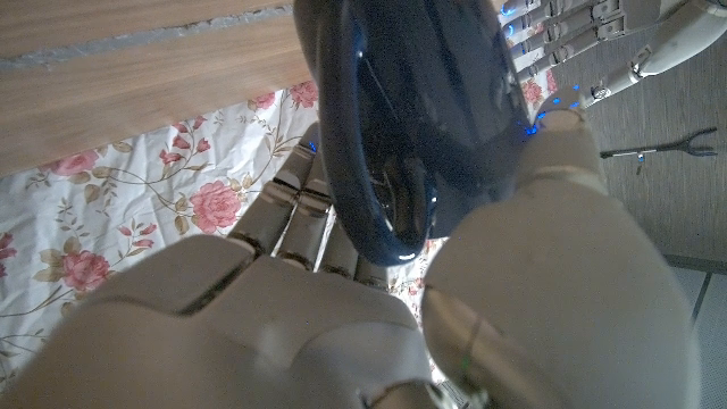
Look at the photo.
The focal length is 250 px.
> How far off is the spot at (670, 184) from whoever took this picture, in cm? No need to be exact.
144 cm
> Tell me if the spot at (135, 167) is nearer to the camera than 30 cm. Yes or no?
no
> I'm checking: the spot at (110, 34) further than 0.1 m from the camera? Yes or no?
yes
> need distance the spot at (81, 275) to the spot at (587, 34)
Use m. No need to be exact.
0.74 m
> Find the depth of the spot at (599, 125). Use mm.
1545 mm
